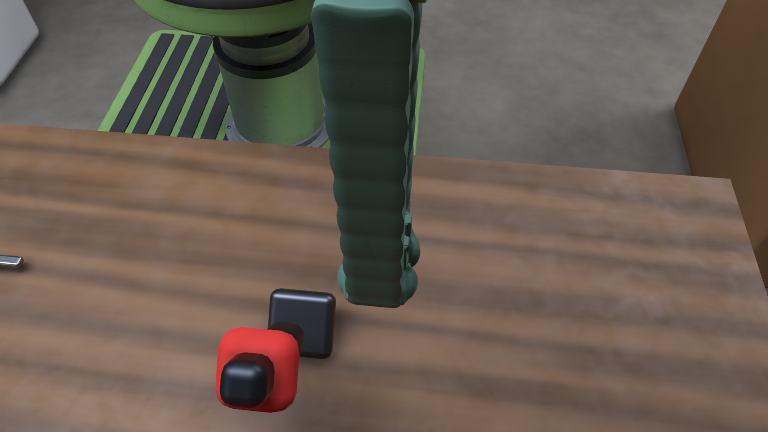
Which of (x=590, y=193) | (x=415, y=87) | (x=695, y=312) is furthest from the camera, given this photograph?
(x=590, y=193)

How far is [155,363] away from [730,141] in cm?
146.5

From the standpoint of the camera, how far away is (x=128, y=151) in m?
0.711

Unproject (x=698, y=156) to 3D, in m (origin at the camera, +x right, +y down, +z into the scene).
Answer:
(0.864, -0.164, 1.682)

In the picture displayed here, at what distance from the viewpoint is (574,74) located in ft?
6.542

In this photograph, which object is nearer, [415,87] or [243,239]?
[415,87]

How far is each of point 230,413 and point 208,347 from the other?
68 mm

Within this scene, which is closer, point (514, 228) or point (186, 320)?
point (186, 320)

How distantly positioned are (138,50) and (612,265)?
6.247 ft

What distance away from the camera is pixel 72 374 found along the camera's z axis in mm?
544

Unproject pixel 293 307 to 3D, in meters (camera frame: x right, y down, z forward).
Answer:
(-0.081, 0.081, 0.545)

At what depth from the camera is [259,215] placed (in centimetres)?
65.3

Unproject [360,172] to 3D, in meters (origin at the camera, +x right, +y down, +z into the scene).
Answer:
(-0.009, -0.016, 0.231)

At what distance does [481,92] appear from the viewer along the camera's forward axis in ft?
6.368

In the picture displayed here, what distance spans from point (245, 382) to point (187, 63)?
3.257 feet

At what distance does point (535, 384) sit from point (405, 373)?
115mm

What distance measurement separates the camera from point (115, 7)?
2225 mm

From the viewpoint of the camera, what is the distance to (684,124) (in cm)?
179.2

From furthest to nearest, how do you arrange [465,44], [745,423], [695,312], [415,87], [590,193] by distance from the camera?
[465,44]
[590,193]
[695,312]
[745,423]
[415,87]

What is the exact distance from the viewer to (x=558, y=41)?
6.892 ft

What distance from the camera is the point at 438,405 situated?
527 millimetres

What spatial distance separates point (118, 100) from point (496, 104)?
114.3 centimetres

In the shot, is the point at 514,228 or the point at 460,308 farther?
the point at 514,228
